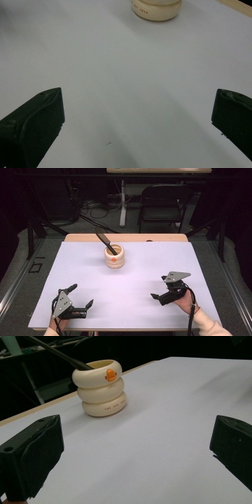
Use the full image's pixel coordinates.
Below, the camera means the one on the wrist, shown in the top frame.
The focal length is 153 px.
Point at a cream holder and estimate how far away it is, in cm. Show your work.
Pixel: (156, 10)
Edge pixels: (133, 10), (178, 10)
Size in pixels = 178 - 133 = 45 px
True size ~ 8.9 cm
Depth = focal length * true size / size in pixels = 153 * 8.9 / 45 = 30.3 cm
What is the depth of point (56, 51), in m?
0.252
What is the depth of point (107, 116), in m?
0.189
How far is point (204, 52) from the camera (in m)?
0.258
